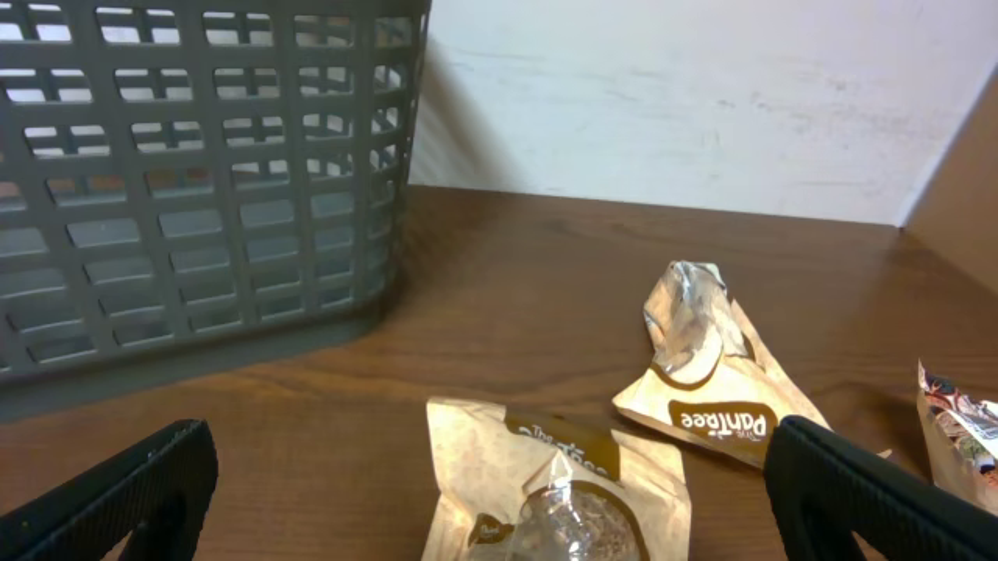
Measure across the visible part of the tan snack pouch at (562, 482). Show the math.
Physical span ≈ 13.9 cm
Endpoints: (438, 479), (685, 486)
Span in pixels = sqrt((685 - 438)^2 + (486 - 479)^2) = 247 px
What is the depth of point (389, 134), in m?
0.284
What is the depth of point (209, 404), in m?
0.310
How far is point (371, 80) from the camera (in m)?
0.256
